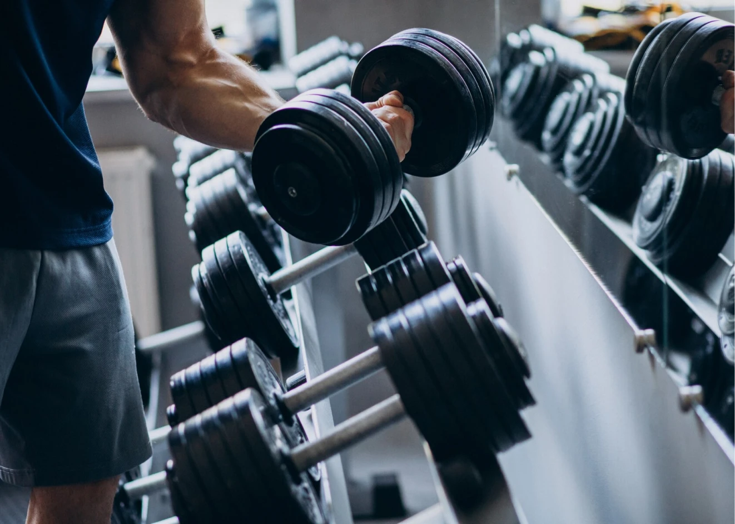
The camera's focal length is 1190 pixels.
Quick one: depth of the black dumbbell seen at (356, 151)? Approx. 136 centimeters.
What's the camera depth reading for the rubber coated plate seen at (425, 101)? Approx. 160 centimeters.
How far apart are the black dumbbell seen at (356, 151) and the black weight plate seen at (447, 382) in real space, point to point? Approx. 29 centimeters.
So how much further back is the spot at (684, 205) than the spot at (356, 118), then? Approx. 49 centimeters.
